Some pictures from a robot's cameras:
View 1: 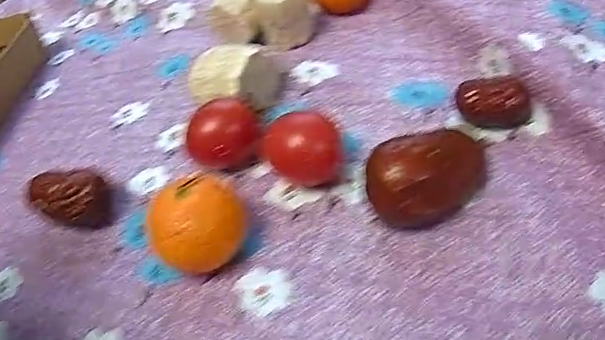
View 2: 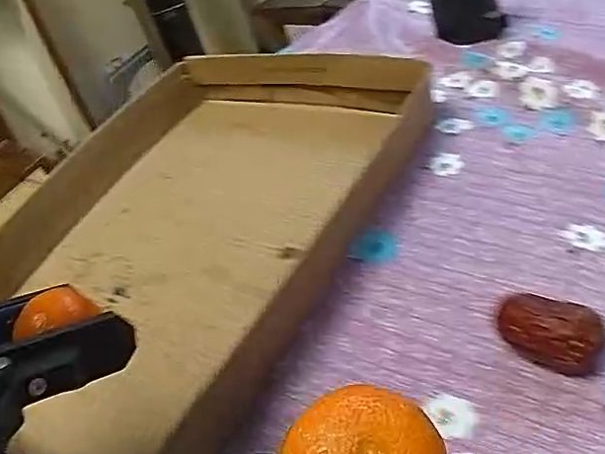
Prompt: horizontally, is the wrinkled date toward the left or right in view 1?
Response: left

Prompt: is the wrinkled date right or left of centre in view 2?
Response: right

